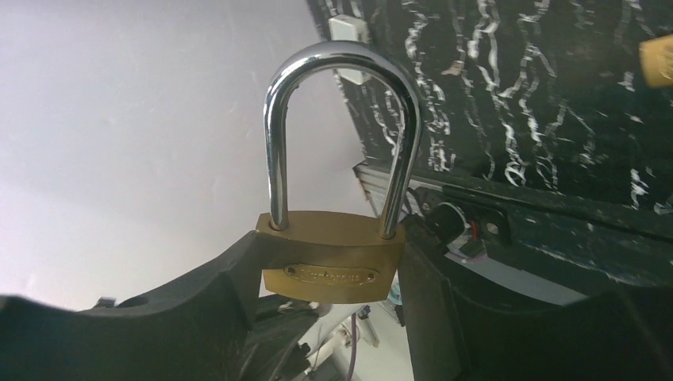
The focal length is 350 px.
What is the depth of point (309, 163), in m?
0.799
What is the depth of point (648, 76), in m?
0.271
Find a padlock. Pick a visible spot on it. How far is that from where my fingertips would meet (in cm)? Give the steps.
Where the fingertips would meet: at (332, 238), depth ~ 14.9 cm
Padlock: at (332, 250), depth ~ 12.9 cm
Forward = object depth - fingertip depth = 12.9 - 14.9 = -2.0 cm
Right of the fingertips ~ 0.0 cm
Down from the fingertips ~ 0.2 cm
Straight-line distance = sqrt(forward**2 + right**2 + down**2) = sqrt((-2.0)**2 + 0.0**2 + 0.2**2) = 2.0 cm
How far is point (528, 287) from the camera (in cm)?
54.1
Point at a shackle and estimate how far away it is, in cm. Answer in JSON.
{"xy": [332, 55], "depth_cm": 10.6}
